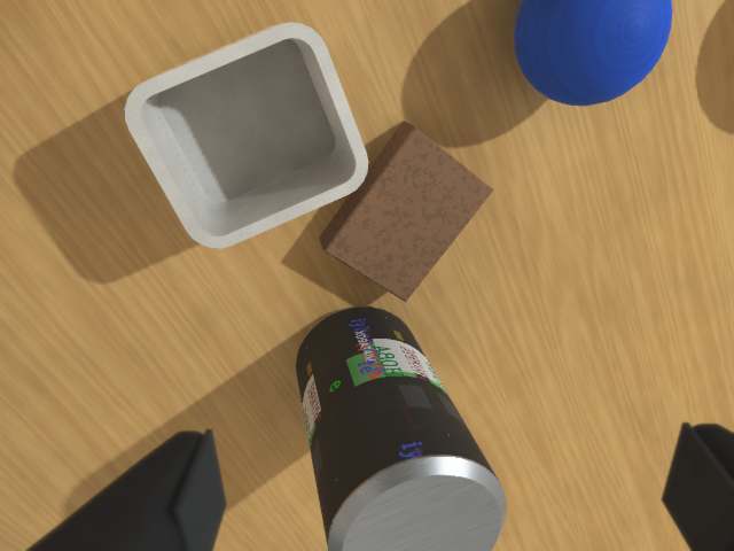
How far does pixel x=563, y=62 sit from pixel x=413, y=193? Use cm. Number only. 8
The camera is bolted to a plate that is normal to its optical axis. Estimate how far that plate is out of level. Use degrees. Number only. 26
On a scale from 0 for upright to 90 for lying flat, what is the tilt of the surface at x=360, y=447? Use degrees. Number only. 0
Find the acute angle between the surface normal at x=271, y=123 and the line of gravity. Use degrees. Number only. 0
